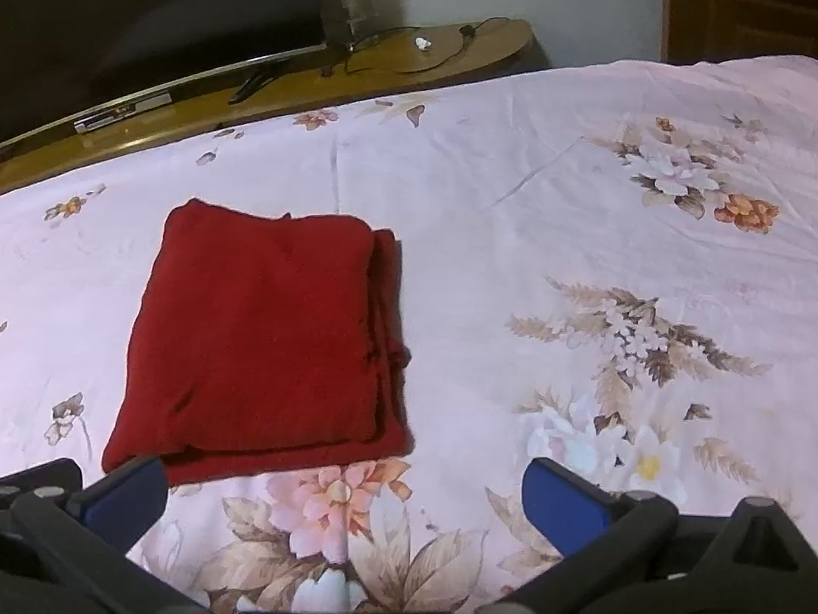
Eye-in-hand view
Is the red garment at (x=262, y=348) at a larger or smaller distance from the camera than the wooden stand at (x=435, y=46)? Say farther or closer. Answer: closer
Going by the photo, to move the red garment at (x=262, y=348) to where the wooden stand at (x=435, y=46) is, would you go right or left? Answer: right
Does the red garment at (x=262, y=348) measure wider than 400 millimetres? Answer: Nope
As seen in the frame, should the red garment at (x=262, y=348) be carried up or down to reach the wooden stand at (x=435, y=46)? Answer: up
